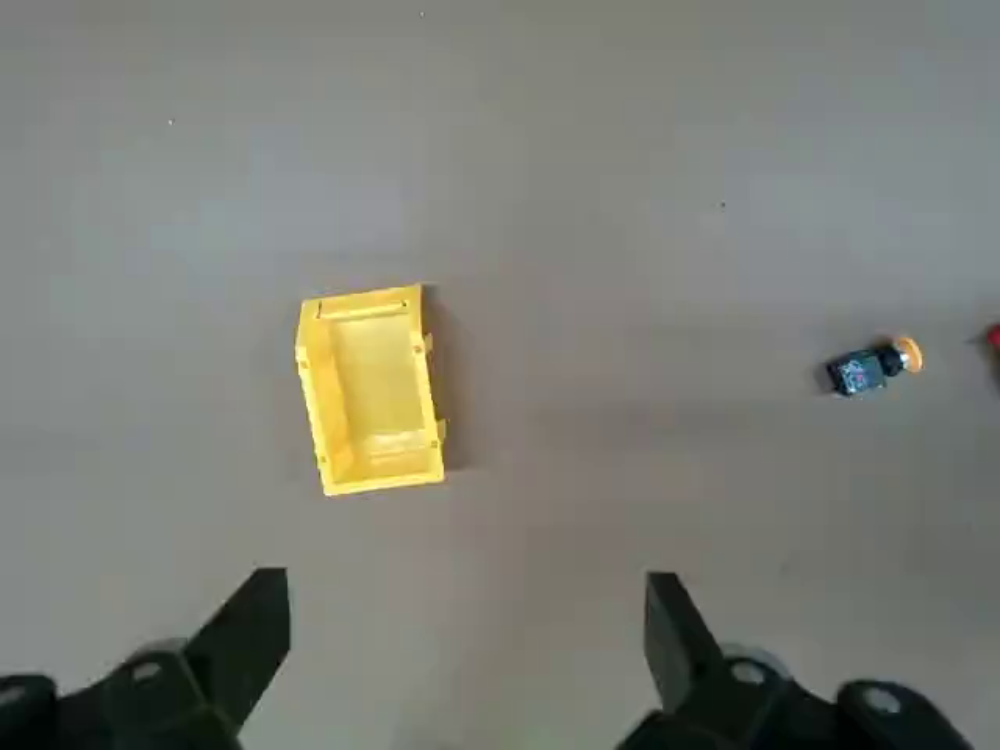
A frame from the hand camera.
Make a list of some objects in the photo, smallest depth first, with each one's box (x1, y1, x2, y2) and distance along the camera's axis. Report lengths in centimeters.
- small toy figure: [827, 338, 923, 397]; 60.0 cm
- yellow plastic bin: [295, 284, 444, 495]; 61.2 cm

